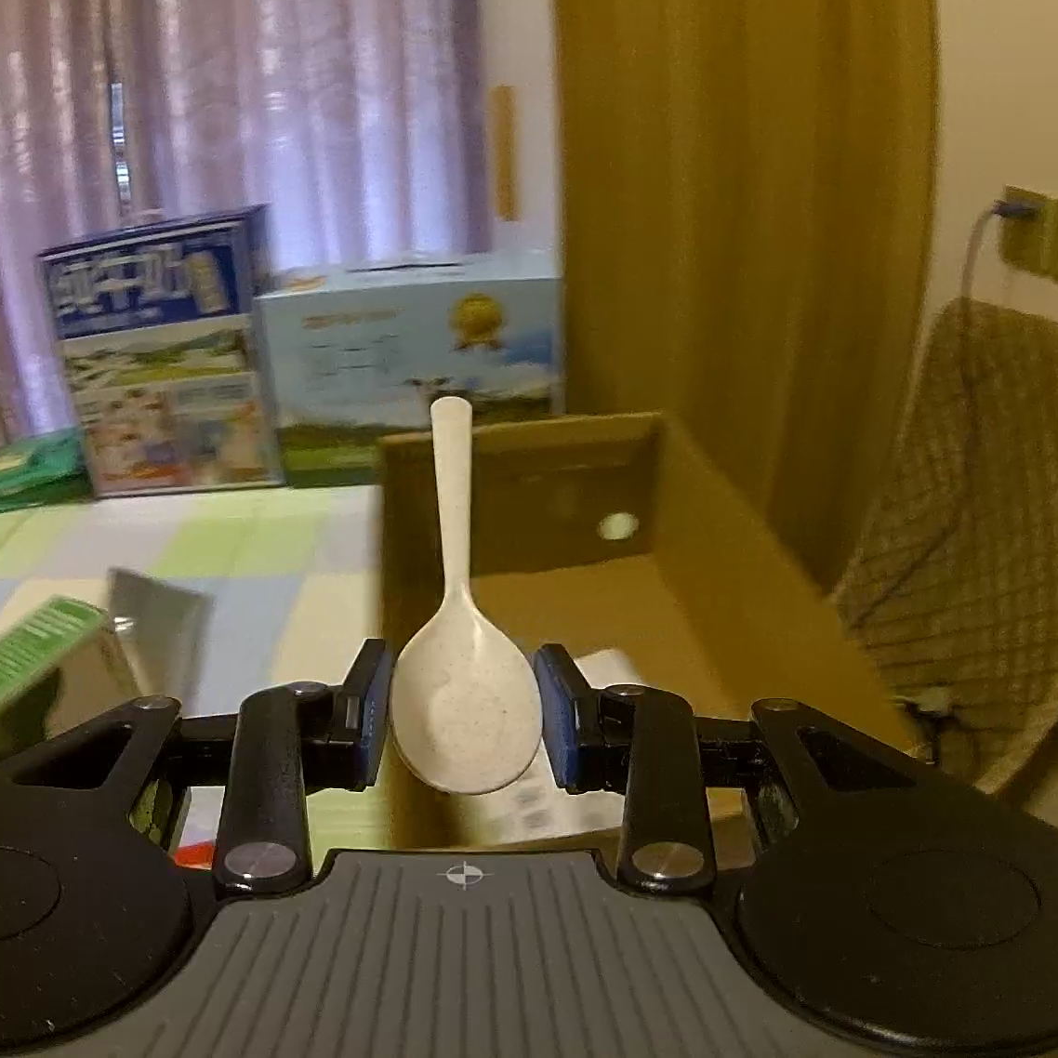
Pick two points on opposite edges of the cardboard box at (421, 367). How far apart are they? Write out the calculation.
Actual size: about 27.4 cm
Edges: (271, 383), (561, 354)
Size in pixels = sqrt((561 - 271)^2 + (383 - 354)^2) = 291 px
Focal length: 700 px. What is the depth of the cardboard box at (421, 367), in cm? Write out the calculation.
Distance = focal length * actual size / size in pixels = 700 * 27.4 / 291 = 65.9 cm
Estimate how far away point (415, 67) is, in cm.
128.3
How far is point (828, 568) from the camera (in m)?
0.970
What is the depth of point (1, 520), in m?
0.668
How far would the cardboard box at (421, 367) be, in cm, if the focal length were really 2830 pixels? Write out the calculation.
Distance = focal length * actual size / size in pixels = 2830 * 27.4 / 291 = 266.5 cm
